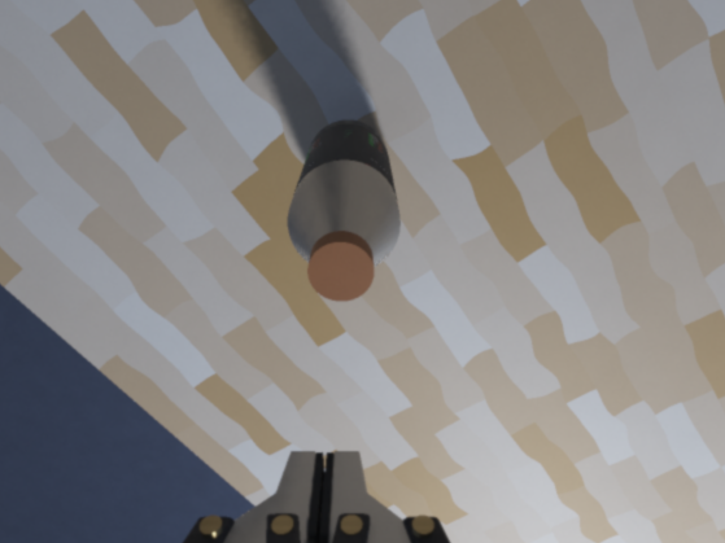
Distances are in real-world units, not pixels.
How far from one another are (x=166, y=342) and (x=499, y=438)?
0.338 metres

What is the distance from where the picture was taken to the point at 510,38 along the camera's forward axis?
371 mm

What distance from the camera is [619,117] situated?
395 mm

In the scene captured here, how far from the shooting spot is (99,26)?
36.6 cm

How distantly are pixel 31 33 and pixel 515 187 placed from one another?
0.365 meters

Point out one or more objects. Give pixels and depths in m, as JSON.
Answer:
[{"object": "bottle", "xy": [344, 209], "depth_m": 0.260}]

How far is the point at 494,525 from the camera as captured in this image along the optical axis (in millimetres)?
597

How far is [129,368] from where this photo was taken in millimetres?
496

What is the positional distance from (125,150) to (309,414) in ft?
0.947

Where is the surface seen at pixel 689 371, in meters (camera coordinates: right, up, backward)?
(0.310, -0.095, -0.502)

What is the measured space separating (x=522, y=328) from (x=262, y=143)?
0.275 m

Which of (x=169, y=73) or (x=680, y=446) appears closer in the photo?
(x=169, y=73)

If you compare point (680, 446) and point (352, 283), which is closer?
point (352, 283)

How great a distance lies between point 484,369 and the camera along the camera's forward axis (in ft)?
1.639

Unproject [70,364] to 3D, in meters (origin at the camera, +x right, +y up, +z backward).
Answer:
(-0.755, -0.242, -1.386)

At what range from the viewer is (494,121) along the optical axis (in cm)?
39.6

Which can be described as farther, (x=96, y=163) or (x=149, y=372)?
(x=149, y=372)

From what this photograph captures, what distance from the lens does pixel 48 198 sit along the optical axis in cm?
42.2
